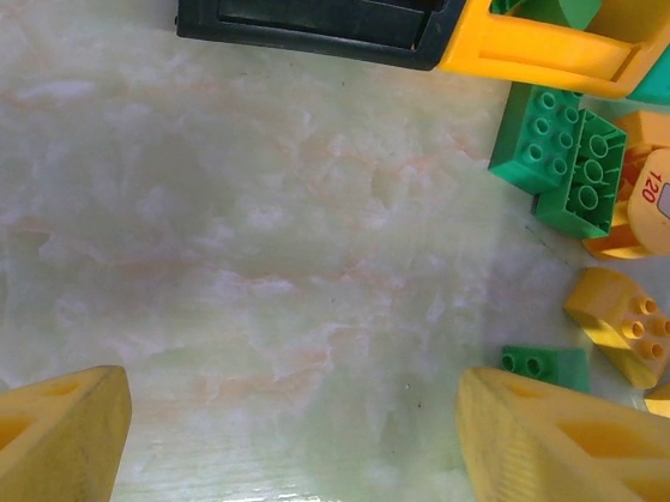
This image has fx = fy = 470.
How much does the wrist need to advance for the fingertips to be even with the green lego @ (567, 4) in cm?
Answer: 20.5 cm
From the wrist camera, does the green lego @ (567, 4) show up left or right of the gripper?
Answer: right
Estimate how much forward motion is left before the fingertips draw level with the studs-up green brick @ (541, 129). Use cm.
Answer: 17.1 cm
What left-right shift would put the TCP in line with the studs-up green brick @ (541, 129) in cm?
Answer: right by 13.0 cm
